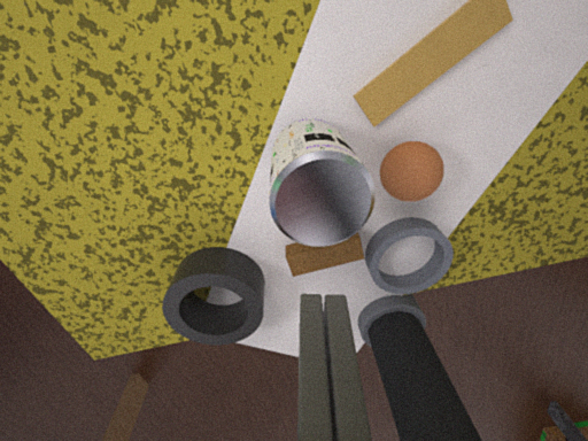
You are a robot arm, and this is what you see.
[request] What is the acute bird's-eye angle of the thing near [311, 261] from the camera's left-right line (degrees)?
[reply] 16
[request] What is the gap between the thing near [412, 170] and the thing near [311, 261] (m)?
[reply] 0.06
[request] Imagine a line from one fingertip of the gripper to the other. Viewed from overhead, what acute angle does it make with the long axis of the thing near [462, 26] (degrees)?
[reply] 40
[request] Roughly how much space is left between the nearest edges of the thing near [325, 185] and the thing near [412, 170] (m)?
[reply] 0.03
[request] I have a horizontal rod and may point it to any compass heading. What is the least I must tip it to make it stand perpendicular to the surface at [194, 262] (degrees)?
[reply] 0
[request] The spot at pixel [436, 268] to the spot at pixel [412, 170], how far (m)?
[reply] 0.16
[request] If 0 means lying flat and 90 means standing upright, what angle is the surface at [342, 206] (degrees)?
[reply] 0
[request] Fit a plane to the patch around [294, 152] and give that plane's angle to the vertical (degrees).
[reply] 0
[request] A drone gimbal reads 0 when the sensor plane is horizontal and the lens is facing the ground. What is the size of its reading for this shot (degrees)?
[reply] 30
